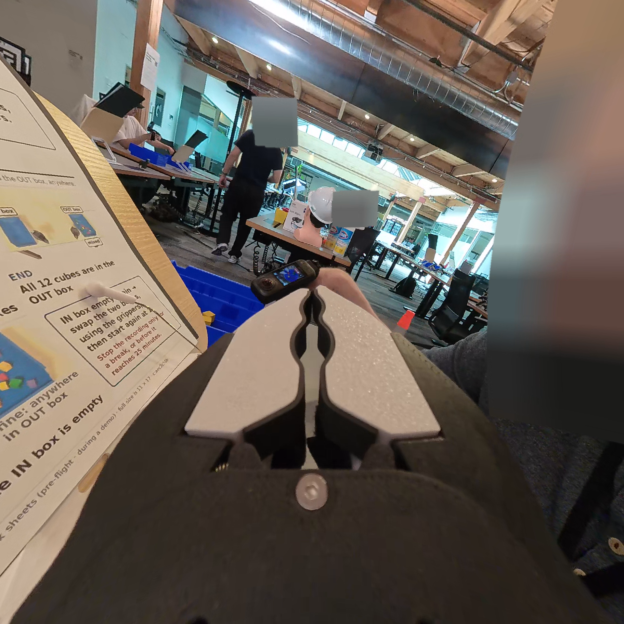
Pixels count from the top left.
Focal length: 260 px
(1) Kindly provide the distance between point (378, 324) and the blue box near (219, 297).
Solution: About 0.552 m
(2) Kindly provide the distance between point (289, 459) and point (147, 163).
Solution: About 3.069 m
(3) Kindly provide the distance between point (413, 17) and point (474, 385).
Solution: About 4.470 m
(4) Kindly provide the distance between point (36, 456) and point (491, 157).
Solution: About 5.176 m
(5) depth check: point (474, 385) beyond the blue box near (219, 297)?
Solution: Nope
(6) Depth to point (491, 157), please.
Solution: About 3.830 m
